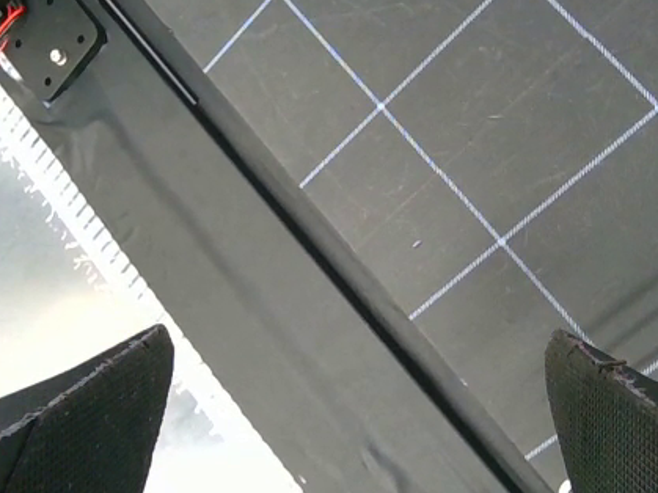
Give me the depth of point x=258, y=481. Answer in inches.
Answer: Roughly 15.8in.
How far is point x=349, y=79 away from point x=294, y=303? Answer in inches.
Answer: Straight line: 5.7in.
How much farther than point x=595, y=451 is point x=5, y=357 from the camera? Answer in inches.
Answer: Point x=5, y=357 sits 14.6in further back.
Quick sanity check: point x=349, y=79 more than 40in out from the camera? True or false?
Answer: False
